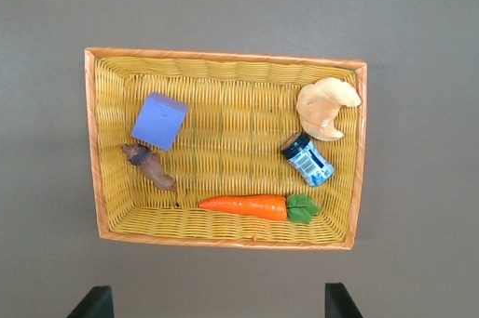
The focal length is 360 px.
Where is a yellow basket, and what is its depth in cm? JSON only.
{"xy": [239, 97], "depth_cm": 56.3}
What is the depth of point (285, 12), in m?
0.55
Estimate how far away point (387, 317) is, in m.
0.65
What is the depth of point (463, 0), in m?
0.54
